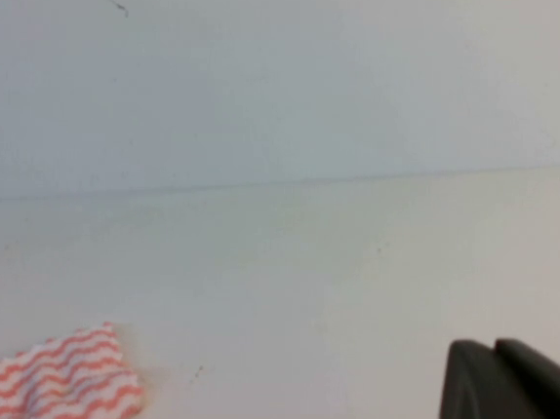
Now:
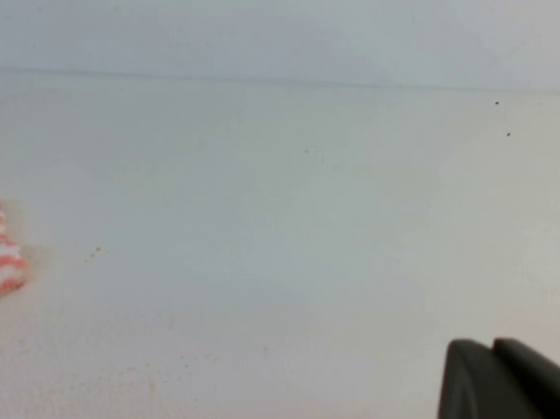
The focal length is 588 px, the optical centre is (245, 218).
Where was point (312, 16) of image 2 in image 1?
[372, 119]
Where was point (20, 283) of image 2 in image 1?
[140, 408]
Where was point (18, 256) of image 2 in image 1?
[136, 385]
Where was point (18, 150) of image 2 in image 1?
[123, 275]
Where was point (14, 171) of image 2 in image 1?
[122, 296]
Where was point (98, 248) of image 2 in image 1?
[201, 369]
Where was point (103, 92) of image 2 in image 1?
[190, 208]
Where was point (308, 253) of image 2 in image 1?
[394, 360]
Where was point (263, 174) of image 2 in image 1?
[343, 279]
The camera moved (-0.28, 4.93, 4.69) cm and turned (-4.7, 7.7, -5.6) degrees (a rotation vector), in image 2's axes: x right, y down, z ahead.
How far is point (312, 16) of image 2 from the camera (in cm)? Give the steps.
Match in image 1: (372, 119)
Lens distortion: small
Corrected for the turn = (372, 119) rotated by (4.7, -7.7, 5.6) degrees = (304, 80)
Shift in y = 80 - 16 = 64 px
Pixels from centre = 80 - 218 = -138 px
Depth = (focal length × move down - pixels from centre × move ahead) / shift = (588 × 4.93 - (-138) × 4.69) / 64 = (2898.84 - (-647.22)) / 64 = 3546.06 / 64 = 55.4 cm
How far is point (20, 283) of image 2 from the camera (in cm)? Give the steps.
Match in image 1: (140, 408)
Lens distortion: small
Corrected for the turn = (140, 408) rotated by (4.7, -7.7, 5.6) degrees = (43, 347)
Shift in y = 347 - 283 = 64 px
Pixels from centre = 347 - 218 = 129 px
Depth = (focal length × move down - pixels from centre × move ahead) / shift = (588 × 4.93 - 129 × 4.69) / 64 = (2898.84 - 605.01) / 64 = 2293.83 / 64 = 35.8 cm
